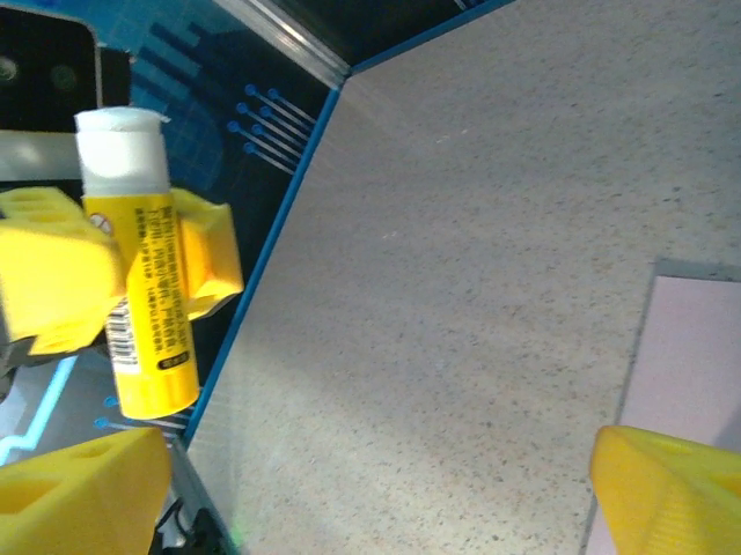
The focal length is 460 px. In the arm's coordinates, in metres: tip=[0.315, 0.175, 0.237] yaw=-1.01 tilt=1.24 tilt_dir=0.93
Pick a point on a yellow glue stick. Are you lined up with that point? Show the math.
Yellow glue stick: pixel (127, 199)
Where the gripper would land if lowered straight down: (715, 536)
Offset right in the image ≈ -0.046 m
Offset up in the image ≈ 0.070 m
Image right, in the arm's axes = (cos(yaw), sin(yaw)) = (cos(-1.01), sin(-1.01)) = (0.532, -0.847)
Image up, in the arm's axes = (-sin(yaw), cos(yaw)) = (0.847, 0.532)
Move = offset right × image right + offset up × image up = -0.046 × (0.532, -0.847) + 0.070 × (0.847, 0.532) = (0.035, 0.076) m
New position = tip + move = (0.315, 0.175) + (0.035, 0.076) = (0.350, 0.251) m
Distance to move = √(0.035² + 0.076²) = 0.084 m
Lined up (within 0.02 m)? 0.084 ≥ 0.02, so no
